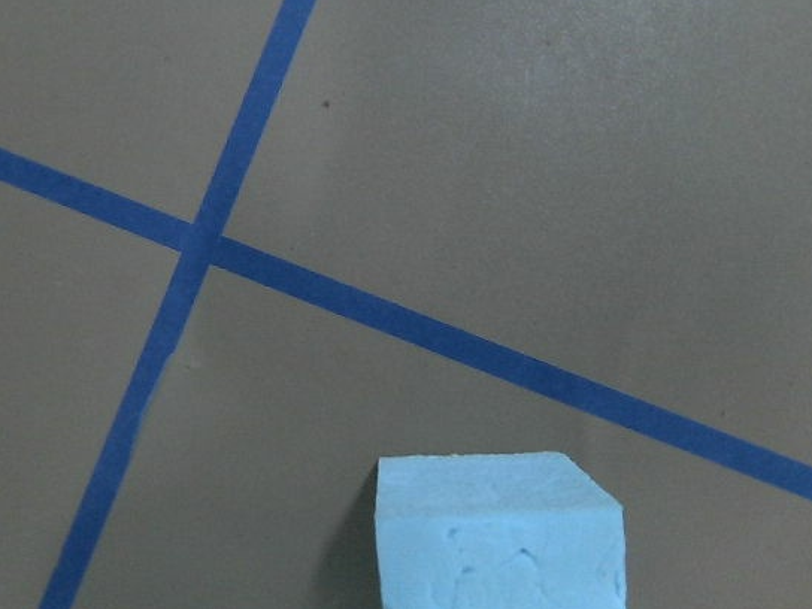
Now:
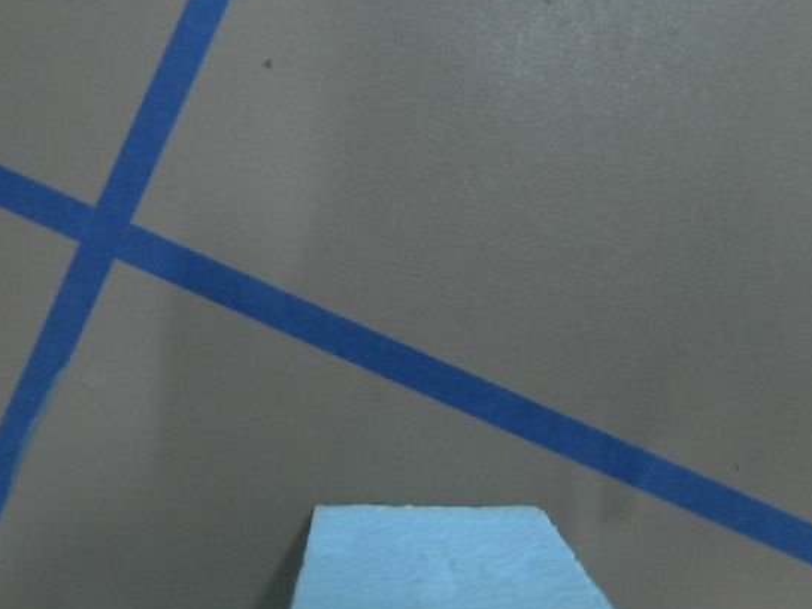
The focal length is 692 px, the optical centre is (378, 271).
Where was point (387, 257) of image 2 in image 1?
[428, 253]
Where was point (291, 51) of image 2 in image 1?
[344, 93]
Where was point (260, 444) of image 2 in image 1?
[332, 409]
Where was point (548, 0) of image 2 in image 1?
[548, 42]
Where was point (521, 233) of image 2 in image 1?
[536, 229]
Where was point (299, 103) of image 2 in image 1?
[352, 134]
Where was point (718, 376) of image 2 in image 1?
[703, 339]
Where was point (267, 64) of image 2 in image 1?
[326, 104]
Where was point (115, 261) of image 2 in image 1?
[210, 266]
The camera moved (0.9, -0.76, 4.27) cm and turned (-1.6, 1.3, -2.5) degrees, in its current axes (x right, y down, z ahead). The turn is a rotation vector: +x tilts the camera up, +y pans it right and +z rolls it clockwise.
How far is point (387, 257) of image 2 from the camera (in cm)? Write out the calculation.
In image 1: (428, 253)
Lens distortion: small
Without the rotation = (428, 253) rotated by (1.6, -1.3, 2.5) degrees = (413, 236)
Disparity in x = 413 - 387 = 26 px
Pixels from centre = 413 - 378 = 35 px
Depth = (focal length * move right - pixels from centre * move ahead) / disparity = (692 * 0.9 - 35 * 4.27) / 26 = (622.8 - 149.45) / 26 = 473.35 / 26 = 18.2 cm
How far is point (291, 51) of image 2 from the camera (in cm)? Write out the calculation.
In image 1: (344, 93)
Lens distortion: small
Without the rotation = (344, 93) rotated by (1.6, -1.3, 2.5) degrees = (336, 70)
Disparity in x = 336 - 291 = 45 px
Pixels from centre = 336 - 378 = -42 px
Depth = (focal length * move right - pixels from centre * move ahead) / disparity = (692 * 0.9 - (-42) * 4.27) / 45 = (622.8 - (-179.34)) / 45 = 802.14 / 45 = 17.8 cm
